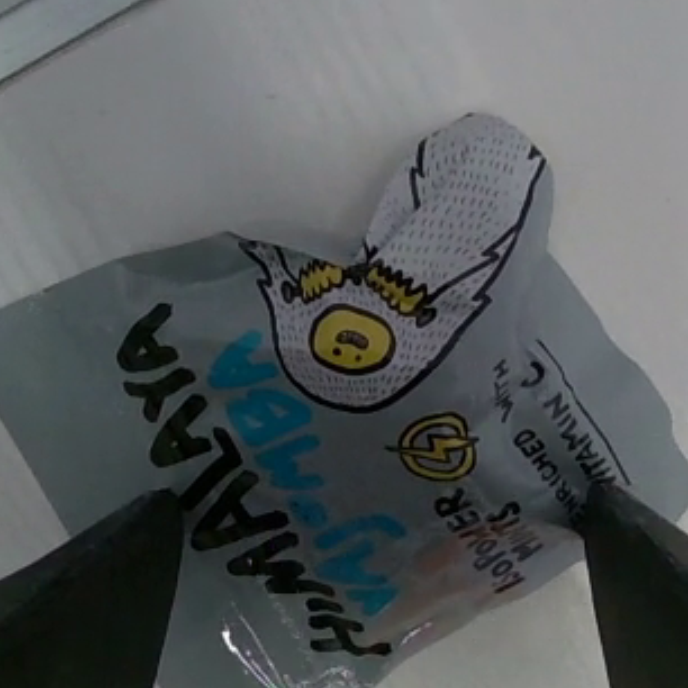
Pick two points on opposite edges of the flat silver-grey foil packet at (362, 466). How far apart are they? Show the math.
Real size ≈ 7.5 cm
Opposite edges: (242, 236), (449, 633)
Apparent size = √((449 − 242)² + (633 − 236)²) = 448 px
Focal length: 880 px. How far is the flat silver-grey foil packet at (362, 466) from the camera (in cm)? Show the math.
Depth = focal length × real size ÷ apparent size = 880 × 7.5 ÷ 448 = 14.7 cm
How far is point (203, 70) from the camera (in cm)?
14.1
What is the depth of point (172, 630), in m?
0.150
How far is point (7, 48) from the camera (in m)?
0.139
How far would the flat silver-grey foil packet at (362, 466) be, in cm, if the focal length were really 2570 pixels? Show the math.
Depth = focal length × real size ÷ apparent size = 2570 × 7.5 ÷ 448 = 43.0 cm
